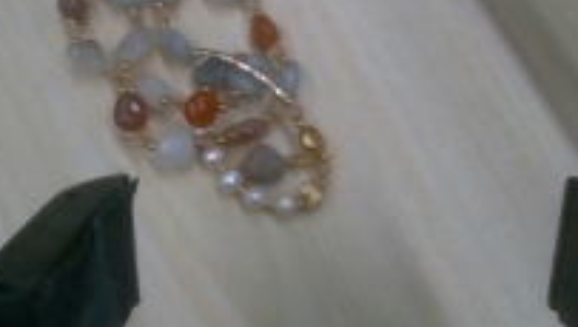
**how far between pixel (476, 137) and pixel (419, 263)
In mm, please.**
34

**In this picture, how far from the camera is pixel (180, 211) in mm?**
146

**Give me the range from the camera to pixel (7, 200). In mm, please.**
146

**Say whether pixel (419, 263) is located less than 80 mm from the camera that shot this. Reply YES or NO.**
NO

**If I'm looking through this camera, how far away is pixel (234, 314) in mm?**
140

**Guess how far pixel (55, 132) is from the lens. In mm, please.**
150

